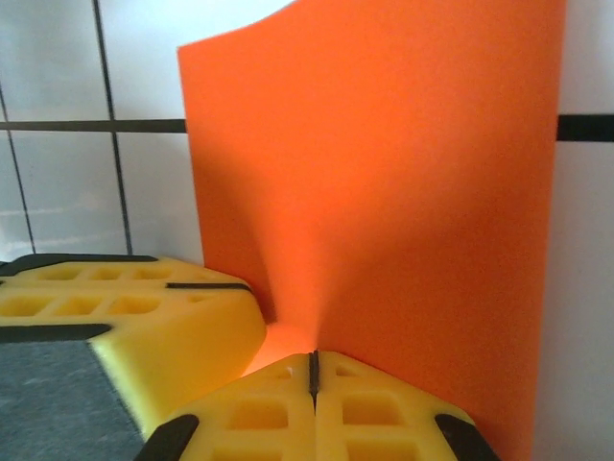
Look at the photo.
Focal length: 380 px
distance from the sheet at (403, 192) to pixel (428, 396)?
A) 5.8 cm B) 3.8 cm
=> B
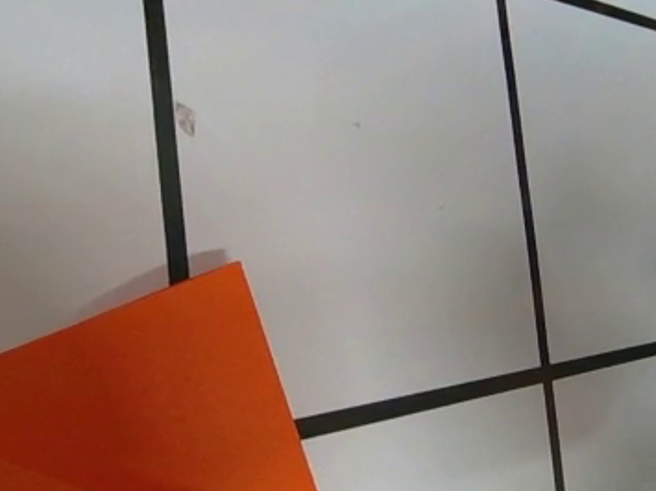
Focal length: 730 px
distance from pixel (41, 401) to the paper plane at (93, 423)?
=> 0.9 cm
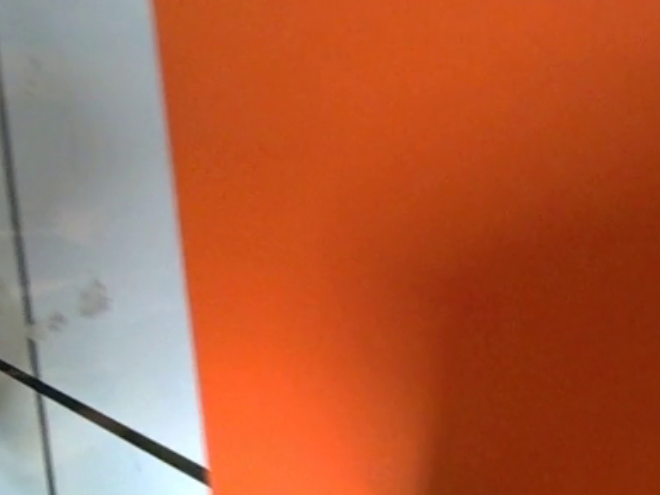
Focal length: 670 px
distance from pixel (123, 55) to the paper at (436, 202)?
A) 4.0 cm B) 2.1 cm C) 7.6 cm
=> C
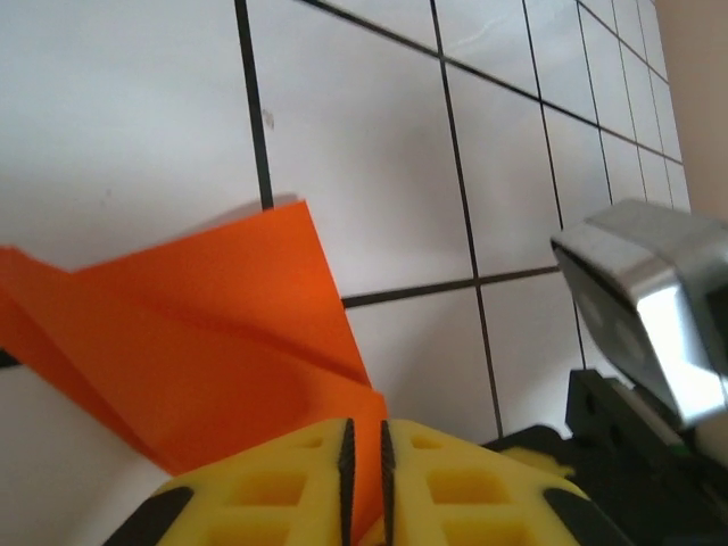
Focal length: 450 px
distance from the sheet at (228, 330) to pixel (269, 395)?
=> 2.0 cm
